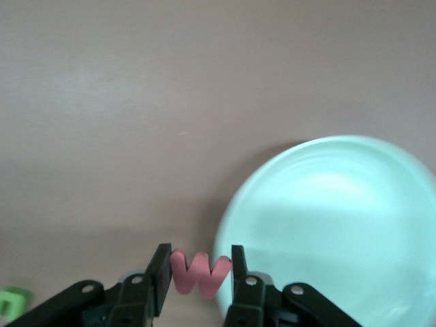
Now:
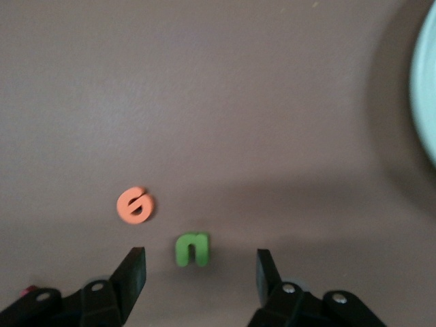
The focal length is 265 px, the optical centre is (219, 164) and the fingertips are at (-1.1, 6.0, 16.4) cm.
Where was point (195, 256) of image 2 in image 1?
[8, 312]
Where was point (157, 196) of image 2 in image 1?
out of view
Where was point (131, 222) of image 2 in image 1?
out of view
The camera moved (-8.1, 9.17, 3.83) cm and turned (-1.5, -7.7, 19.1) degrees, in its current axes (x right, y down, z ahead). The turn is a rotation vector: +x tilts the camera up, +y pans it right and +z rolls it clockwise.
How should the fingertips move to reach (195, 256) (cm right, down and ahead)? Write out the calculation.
Match in image 1: (8, 312)
Lens distortion: small
With the camera's turn undone = (8, 312) rotated by (1.5, 7.7, -19.1) degrees = (114, 342)
Parallax in y = 342 - 256 = 86 px
Pixels from centre = 342 - 164 = 178 px
Depth = (focal length × move down - pixels from centre × move ahead) / parallax = (265 × 9.17 - 178 × 3.83) / 86 = (2430.05 - 681.74) / 86 = 1748.31 / 86 = 20.3 cm
Right of the camera = (x - centre x) × depth / focal length = (195 - 219) × 20.3 / 265 = -1.8 cm
Down from the camera = (y - centre y) × depth / focal length = (256 - 164) × 20.3 / 265 = 7.0 cm
Offset = (right, down, depth) - fingertips = (-1.8, 7.0, 20.3) - (-1.1, 6.0, 16.4) = (-0.7, 1.0, 3.9) cm
Between the fingers? no
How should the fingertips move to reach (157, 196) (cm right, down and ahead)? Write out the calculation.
Match in image 1: out of view, so can't triangulate
Depth ≈ 19.9 cm
Right of the camera = (x - centre x) × depth / focal length = (157 - 219) × 19.9 / 265 = -4.7 cm
Down from the camera = (y - centre y) × depth / focal length = (196 - 164) × 19.9 / 265 = 2.4 cm
Offset = (right, down, depth) - fingertips = (-4.7, 2.4, 19.9) - (-1.1, 6.0, 16.4) = (-3.6, -3.6, 3.5) cm
Between the fingers? no
